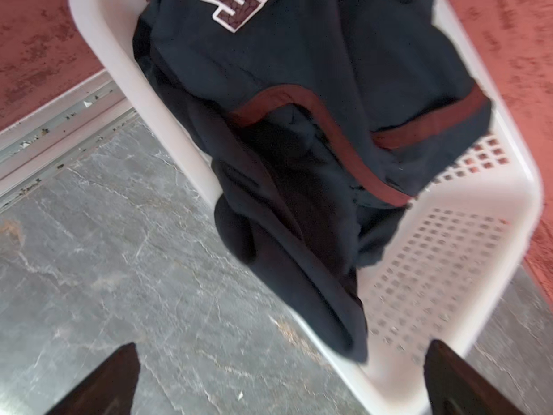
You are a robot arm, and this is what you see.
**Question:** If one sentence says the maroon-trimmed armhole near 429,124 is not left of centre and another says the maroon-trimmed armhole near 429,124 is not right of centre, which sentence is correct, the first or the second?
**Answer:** the first

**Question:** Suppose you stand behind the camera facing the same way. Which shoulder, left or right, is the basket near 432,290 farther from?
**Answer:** left

